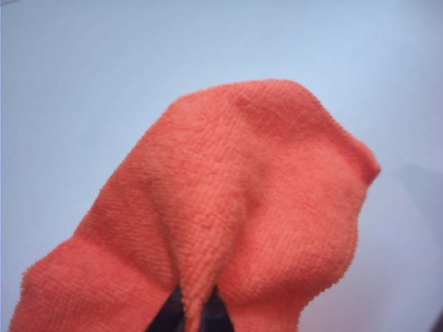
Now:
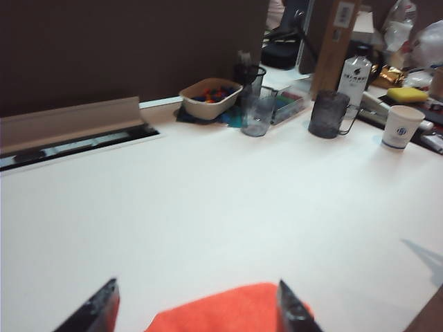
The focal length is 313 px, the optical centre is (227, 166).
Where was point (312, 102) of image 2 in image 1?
out of view
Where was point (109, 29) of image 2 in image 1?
out of view
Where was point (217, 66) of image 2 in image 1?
out of view
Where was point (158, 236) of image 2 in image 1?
[127, 114]
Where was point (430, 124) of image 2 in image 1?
out of view
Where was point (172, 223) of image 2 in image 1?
[146, 93]
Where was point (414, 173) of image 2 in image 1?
out of view
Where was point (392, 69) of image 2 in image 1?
out of view
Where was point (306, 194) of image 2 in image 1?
[342, 39]
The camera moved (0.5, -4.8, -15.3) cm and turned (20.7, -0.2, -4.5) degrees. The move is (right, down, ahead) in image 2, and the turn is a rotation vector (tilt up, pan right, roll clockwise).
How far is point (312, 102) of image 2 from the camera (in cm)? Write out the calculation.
Match in image 1: out of view, so can't triangulate
Estimated depth: about 95.0 cm
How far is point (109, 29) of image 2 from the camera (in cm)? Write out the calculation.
Match in image 1: out of view, so can't triangulate
Estimated depth: about 63.8 cm
